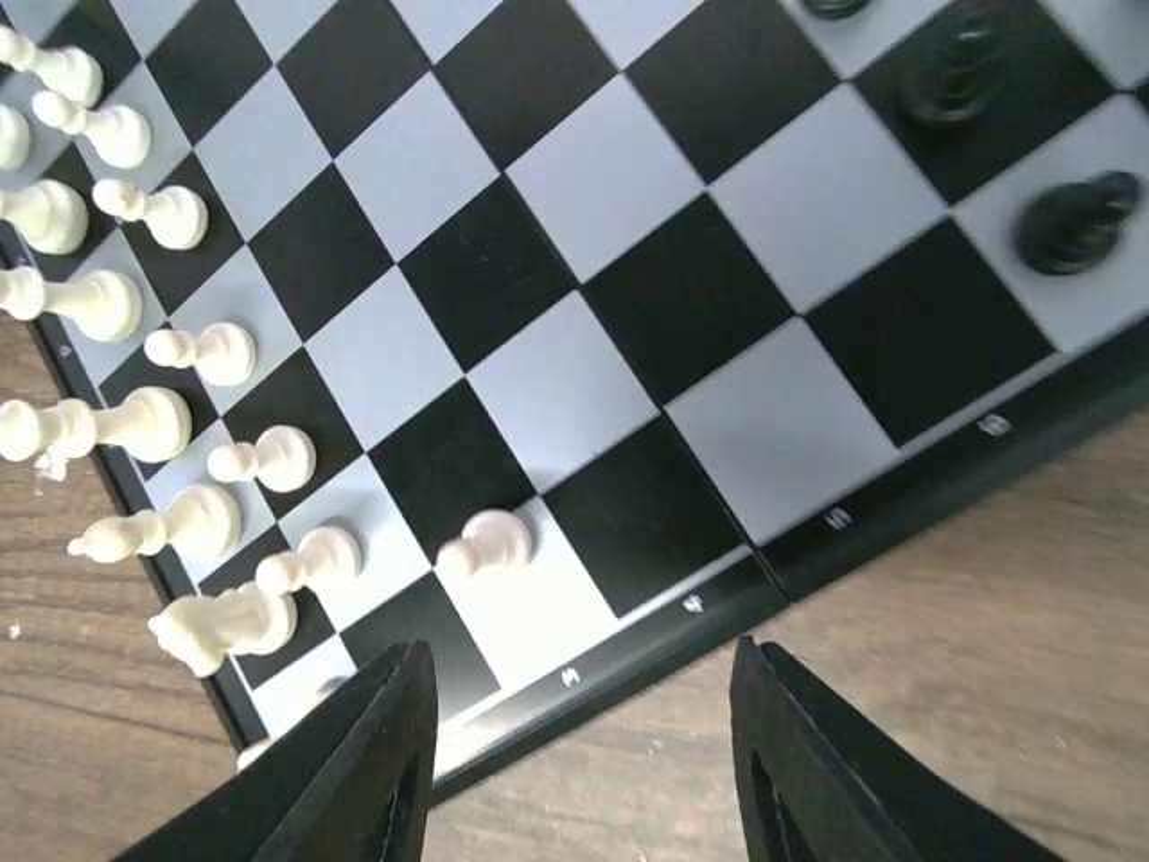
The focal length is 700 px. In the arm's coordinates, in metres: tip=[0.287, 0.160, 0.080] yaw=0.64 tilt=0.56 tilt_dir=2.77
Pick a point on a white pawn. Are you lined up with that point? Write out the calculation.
White pawn: pixel (280, 458)
Where the gripper would land: (661, 605)
Offset right in the picture ≈ -0.087 m
Offset up in the picture ≈ 0.029 m
Picture right, in the arm's axes = (cos(yaw), sin(yaw)) = (cos(0.64), sin(0.64)) = (0.802, 0.597)
Picture up, in the arm's axes = (-sin(yaw), cos(yaw)) = (-0.597, 0.802)
Move = offset right × picture right + offset up × picture up = -0.087 × (0.802, 0.597) + 0.029 × (-0.597, 0.802) = (-0.087, -0.029) m
Target = tip + move = (0.287, 0.160) + (-0.087, -0.029) = (0.200, 0.131) m
Distance to move = √((-0.087)² + (-0.029)²) = 0.092 m
Lined up (within 0.02 m)? 0.092 ≥ 0.02, so no
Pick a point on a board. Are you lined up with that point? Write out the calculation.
Board: pixel (632, 277)
Where the gripper would land: (661, 605)
Offset right in the picture ≈ -0.005 m
Offset up in the picture ≈ 0.067 m
Picture right, in the arm's axes = (cos(yaw), sin(yaw)) = (cos(0.64), sin(0.64)) = (0.802, 0.597)
Picture up, in the arm's axes = (-sin(yaw), cos(yaw)) = (-0.597, 0.802)
Move = offset right × picture right + offset up × picture up = -0.005 × (0.802, 0.597) + 0.067 × (-0.597, 0.802) = (-0.044, 0.051) m
Target = tip + move = (0.287, 0.160) + (-0.044, 0.051) = (0.243, 0.211) m
Distance to move = √((-0.044)² + 0.051²) = 0.067 m
Lined up (within 0.02 m)? 0.067 ≥ 0.02, so no
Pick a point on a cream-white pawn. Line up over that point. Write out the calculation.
Cream-white pawn: pixel (173, 211)
Where the gripper would land: (661, 605)
Offset right in the picture ≈ -0.119 m
Offset up in the picture ≈ 0.091 m
Picture right, in the arm's axes = (cos(yaw), sin(yaw)) = (cos(0.64), sin(0.64)) = (0.802, 0.597)
Picture up, in the arm's axes = (-sin(yaw), cos(yaw)) = (-0.597, 0.802)
Move = offset right × picture right + offset up × picture up = -0.119 × (0.802, 0.597) + 0.091 × (-0.597, 0.802) = (-0.150, 0.002) m
Target = tip + move = (0.287, 0.160) + (-0.150, 0.002) = (0.137, 0.162) m
Distance to move = √((-0.150)² + 0.002²) = 0.150 m
Already lined up (within 0.02 m)? 0.150 ≥ 0.02, so no
